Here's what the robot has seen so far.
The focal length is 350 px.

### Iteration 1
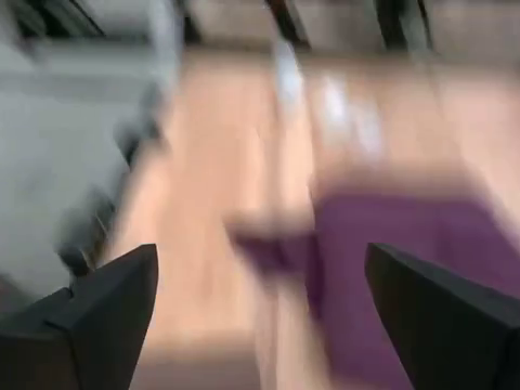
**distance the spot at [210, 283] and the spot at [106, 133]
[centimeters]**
about 28.2 cm

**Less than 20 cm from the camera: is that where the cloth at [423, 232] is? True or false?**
false

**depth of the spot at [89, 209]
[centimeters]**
about 34.3 cm

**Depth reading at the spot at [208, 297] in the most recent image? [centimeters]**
about 34.0 cm


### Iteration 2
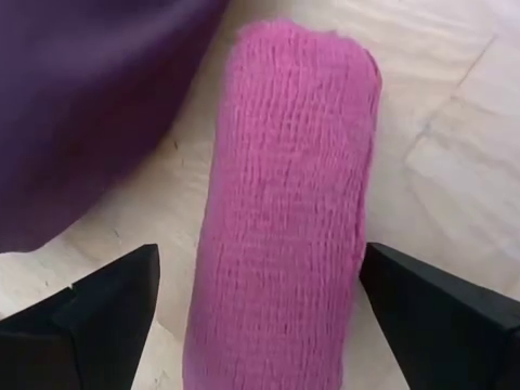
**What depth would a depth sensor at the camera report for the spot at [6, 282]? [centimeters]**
about 14.8 cm

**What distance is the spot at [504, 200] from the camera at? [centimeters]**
about 11.6 cm

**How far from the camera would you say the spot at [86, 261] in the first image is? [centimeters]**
about 31.0 cm

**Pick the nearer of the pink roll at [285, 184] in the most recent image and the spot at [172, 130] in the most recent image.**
the pink roll at [285, 184] in the most recent image

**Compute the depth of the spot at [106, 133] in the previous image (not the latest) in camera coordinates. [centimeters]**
about 48.8 cm

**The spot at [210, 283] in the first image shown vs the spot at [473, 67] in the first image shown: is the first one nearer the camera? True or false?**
true

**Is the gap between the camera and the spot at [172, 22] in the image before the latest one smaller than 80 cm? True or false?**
true

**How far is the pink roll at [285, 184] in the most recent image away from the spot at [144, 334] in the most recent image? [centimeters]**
about 5.3 cm

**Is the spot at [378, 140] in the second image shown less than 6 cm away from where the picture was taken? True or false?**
false

